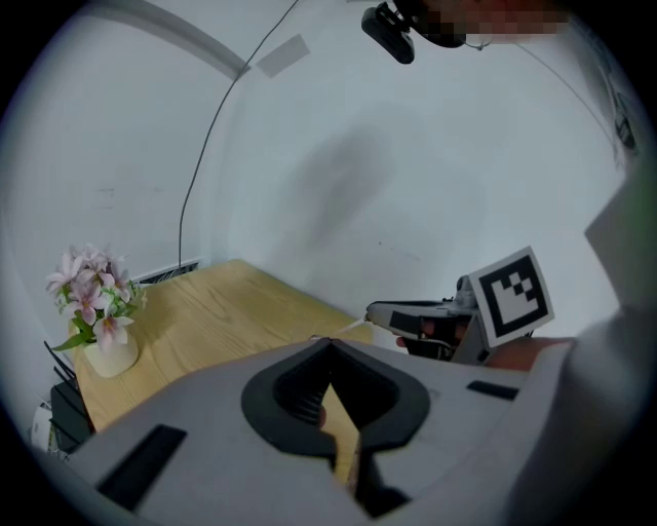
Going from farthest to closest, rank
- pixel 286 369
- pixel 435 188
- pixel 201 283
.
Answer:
pixel 201 283
pixel 435 188
pixel 286 369

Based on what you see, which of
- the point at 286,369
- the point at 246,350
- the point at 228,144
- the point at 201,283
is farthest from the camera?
the point at 228,144

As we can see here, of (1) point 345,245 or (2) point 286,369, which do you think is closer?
(2) point 286,369

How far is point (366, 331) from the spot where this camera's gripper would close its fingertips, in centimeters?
43.0

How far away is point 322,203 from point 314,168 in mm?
118

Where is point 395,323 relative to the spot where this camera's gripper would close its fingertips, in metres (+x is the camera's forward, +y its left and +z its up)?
(0.051, -0.067, -0.015)

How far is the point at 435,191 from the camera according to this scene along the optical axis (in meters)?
0.359

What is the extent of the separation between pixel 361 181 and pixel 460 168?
0.291m

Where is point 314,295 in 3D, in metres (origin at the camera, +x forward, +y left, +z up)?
(0.562, 0.053, -0.121)

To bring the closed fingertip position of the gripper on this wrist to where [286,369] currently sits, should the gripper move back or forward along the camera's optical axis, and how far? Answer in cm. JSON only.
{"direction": "back", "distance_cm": 4.4}

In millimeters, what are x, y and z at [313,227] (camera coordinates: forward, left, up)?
(497, 50, 115)

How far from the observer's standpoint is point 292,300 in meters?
0.501

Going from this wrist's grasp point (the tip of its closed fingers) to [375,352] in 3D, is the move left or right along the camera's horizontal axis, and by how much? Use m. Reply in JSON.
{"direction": "right", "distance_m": 0.021}

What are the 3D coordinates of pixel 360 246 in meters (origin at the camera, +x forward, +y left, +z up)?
(0.465, -0.097, 0.051)

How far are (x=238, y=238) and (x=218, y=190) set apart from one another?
22.1 centimetres

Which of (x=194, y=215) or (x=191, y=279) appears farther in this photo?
(x=194, y=215)

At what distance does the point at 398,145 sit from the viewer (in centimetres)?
35.7

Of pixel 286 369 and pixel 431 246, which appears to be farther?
pixel 431 246

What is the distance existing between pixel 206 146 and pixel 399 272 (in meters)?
0.802

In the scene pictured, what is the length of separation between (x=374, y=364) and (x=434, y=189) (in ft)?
1.543

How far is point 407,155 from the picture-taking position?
358mm

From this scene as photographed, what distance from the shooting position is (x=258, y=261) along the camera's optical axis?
60.8 cm

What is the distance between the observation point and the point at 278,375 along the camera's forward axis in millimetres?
61

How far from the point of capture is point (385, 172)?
0.389 m

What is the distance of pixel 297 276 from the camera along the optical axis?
0.566m

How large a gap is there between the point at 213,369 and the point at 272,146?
64.1 cm

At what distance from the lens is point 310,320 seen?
17.53 inches
